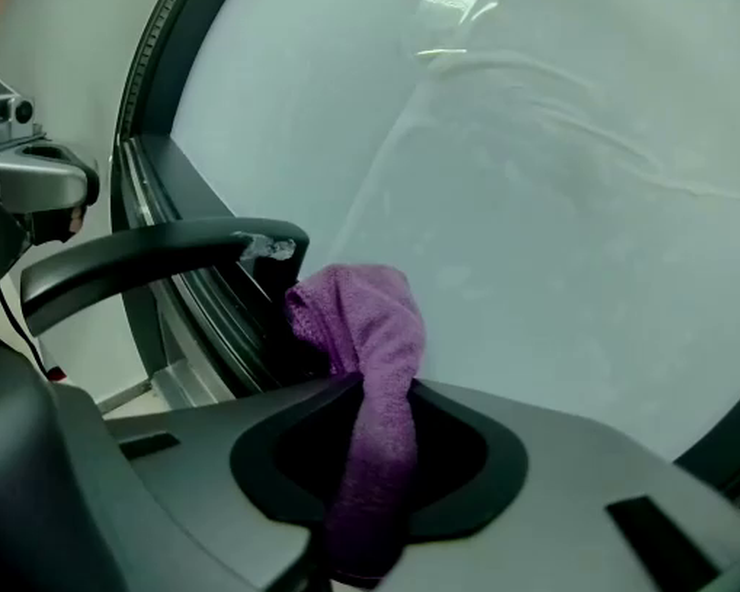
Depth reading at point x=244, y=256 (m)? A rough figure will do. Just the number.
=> 0.09
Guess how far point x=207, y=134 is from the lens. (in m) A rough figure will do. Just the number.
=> 0.19
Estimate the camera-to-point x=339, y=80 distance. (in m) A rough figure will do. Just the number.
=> 0.11
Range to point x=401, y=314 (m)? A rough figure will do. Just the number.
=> 0.12
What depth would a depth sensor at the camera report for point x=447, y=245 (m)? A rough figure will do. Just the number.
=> 0.12
